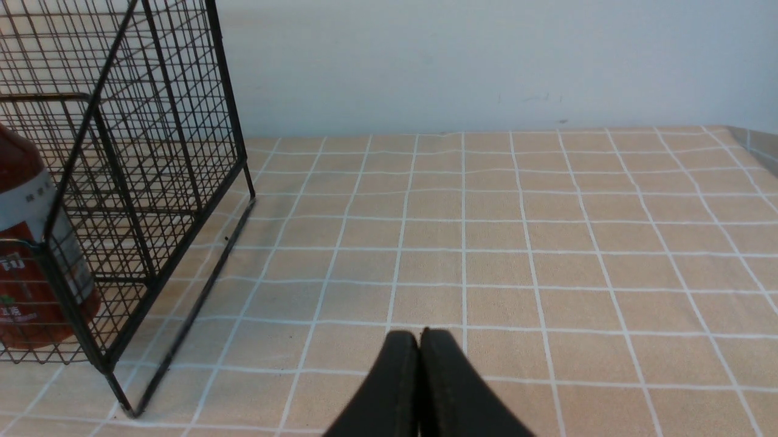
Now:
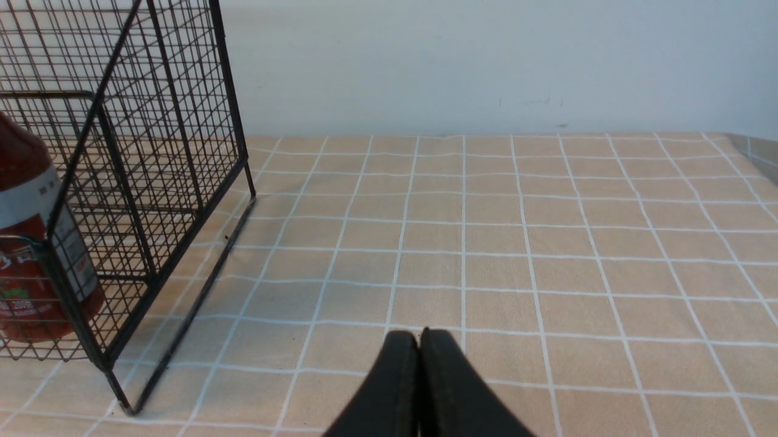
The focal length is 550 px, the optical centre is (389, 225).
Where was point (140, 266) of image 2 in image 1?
[139, 268]
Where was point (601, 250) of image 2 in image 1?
[601, 245]
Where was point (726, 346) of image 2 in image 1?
[729, 339]
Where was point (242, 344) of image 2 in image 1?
[243, 345]
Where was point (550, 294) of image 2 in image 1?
[551, 290]
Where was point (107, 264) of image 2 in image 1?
[106, 267]
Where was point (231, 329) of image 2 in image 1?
[232, 330]
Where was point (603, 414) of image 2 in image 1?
[606, 409]
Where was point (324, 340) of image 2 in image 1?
[325, 340]
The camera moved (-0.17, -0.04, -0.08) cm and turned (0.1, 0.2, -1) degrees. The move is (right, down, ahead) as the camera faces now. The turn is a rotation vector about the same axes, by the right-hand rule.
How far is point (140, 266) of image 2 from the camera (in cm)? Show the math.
Same point in image 1: (139, 268)
Lens distortion: small
Without the rotation = (139, 268) rotated by (-0.1, -0.2, 1) degrees = (136, 265)
Disparity in x = 136 − 140 = -4 px, too small to triangulate
Depth by eye ≈ 40.9 cm
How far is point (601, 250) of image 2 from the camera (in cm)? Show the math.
Same point in image 1: (601, 245)
Lens distortion: small
Without the rotation = (601, 245) rotated by (-0.1, -0.2, 1) degrees = (598, 250)
Disparity in x = 598 − 601 = -3 px, too small to triangulate
Depth by eye ≈ 41.8 cm
